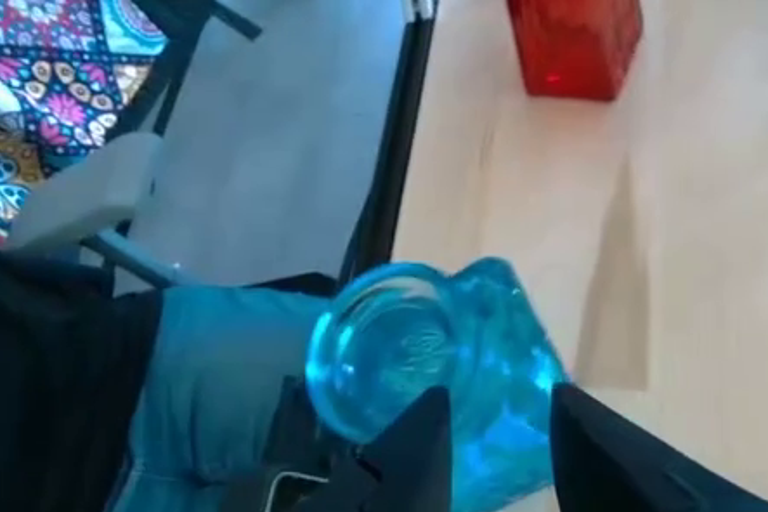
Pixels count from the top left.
1. From the camera's view, which of right or left makes the statement 'the small teal vase at <423, 328> lies to the ___ of the red vase at <578, 35>' untrue?
(A) left (B) right
B
2. An arrow in the image starts at the small teal vase at <423, 328> and ends at the red vase at <578, 35>. Ignoring vertical movement, which way does it point, left or right?
(A) left (B) right
B
3. If this photo were flipped upside down, would the red vase at <578, 35> appear above the small teal vase at <423, 328>?
(A) no (B) yes
A
4. If a cord tied at the lens exactly reached the small teal vase at <423, 328>, would it be too short for the red vase at <578, 35>?
(A) yes (B) no
A
5. If the camera moved only as far as the small teal vase at <423, 328> is away, would it still fall short of the red vase at <578, 35>?
(A) no (B) yes
B
